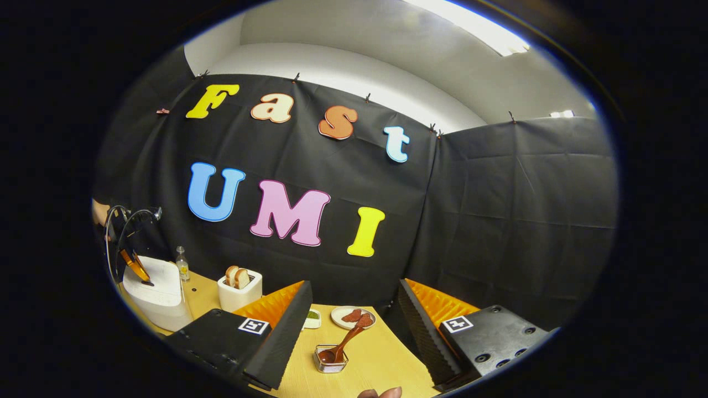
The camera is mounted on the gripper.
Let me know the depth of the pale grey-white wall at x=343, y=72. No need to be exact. 101 cm
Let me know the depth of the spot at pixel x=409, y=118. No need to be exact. 113 cm
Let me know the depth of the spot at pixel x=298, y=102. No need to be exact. 84 cm
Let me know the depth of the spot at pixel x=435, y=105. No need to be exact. 137 cm
